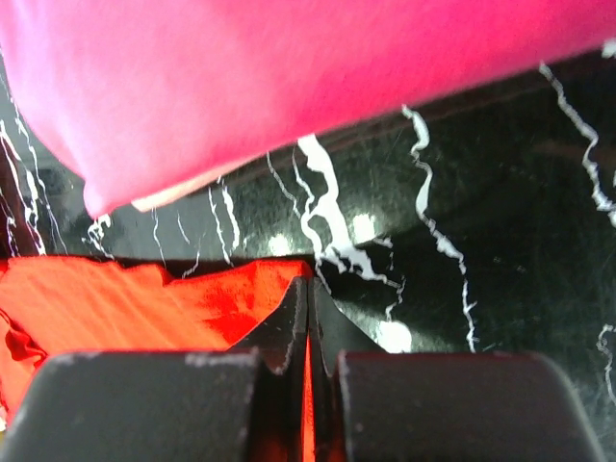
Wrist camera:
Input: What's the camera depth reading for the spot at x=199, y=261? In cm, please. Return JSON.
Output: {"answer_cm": 19.2}
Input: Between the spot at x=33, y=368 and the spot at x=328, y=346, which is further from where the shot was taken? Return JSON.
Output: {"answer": "spot at x=33, y=368"}
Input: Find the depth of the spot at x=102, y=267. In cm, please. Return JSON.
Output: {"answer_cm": 24.2}
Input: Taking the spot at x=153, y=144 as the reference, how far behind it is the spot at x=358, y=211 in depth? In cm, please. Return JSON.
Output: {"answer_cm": 3.6}
